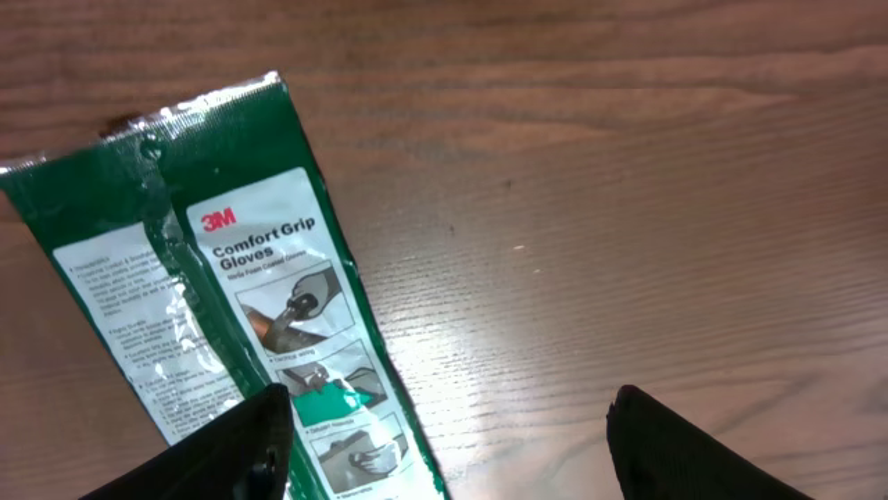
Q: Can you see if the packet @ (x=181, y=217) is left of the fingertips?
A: yes
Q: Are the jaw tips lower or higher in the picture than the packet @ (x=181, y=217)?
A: lower
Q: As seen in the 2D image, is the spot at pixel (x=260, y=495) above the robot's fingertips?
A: no
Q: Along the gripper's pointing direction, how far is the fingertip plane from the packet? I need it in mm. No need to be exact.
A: 131 mm
